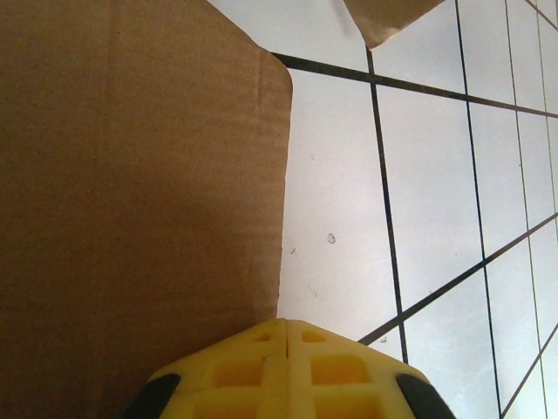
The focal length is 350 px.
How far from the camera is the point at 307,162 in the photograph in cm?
11.3

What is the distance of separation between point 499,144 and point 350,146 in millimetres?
171

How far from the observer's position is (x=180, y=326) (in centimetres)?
8.1

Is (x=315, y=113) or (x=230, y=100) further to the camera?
(x=315, y=113)

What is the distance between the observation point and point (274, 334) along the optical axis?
0.267 ft

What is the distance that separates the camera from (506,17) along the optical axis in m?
0.264

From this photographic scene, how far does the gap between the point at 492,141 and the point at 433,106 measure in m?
0.085

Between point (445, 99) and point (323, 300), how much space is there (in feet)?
0.448

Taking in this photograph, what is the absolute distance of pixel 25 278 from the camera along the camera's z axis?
6.2 cm

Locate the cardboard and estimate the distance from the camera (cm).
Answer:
[130,192], 7.5 cm

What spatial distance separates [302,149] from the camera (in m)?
0.111

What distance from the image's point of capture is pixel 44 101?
0.065 metres

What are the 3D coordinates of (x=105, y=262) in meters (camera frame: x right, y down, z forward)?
(-0.035, 0.010, 0.071)

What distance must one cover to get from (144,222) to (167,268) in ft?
0.039

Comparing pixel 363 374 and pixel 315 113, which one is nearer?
pixel 363 374

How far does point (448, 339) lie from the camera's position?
0.173m

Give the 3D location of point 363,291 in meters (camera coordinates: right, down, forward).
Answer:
(0.032, 0.030, 0.129)

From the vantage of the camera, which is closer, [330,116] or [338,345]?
[338,345]
